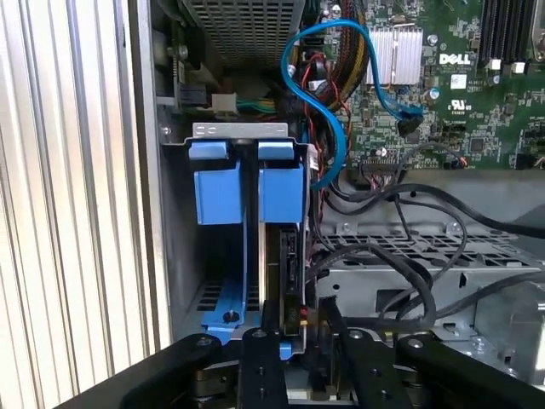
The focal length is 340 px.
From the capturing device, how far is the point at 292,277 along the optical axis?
0.177 m

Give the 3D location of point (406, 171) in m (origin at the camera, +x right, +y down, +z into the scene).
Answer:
(0.123, -0.034, 0.306)

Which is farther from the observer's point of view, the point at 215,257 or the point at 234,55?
the point at 215,257

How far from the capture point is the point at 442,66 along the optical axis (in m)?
0.282

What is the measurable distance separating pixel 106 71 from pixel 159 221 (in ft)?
0.694

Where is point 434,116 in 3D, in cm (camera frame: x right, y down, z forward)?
(14.1, -8.0, 29.0)

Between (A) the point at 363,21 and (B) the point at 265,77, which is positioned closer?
(A) the point at 363,21

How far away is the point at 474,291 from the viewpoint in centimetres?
23.4

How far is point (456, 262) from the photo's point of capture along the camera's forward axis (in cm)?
24.1

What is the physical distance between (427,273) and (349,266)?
0.052m

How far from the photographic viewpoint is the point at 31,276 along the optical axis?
12.89 inches

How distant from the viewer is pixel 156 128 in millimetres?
147

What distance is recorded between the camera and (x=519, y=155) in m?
0.297

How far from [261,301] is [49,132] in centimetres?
25.8

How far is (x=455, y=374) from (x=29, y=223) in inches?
14.26

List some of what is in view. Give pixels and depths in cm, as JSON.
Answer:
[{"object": "green circuit board", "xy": [477, 85], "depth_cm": 28.6}, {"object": "disk", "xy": [289, 256], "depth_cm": 17.4}]

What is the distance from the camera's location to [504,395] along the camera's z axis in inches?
3.07
